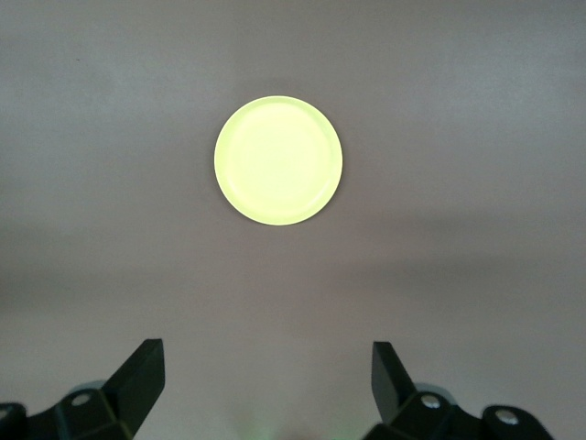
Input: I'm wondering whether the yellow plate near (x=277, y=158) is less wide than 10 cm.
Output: No
